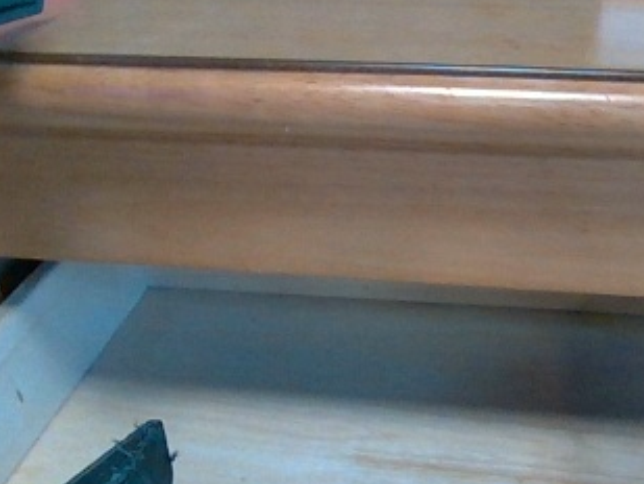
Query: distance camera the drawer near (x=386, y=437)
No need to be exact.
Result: Around 42 centimetres.
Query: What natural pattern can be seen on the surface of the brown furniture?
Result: Woodgrain
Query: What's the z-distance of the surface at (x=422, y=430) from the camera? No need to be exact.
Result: Around 42 centimetres.
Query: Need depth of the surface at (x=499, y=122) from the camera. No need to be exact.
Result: Around 27 centimetres.
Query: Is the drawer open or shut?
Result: It is open
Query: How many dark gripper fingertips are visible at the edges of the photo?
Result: Two
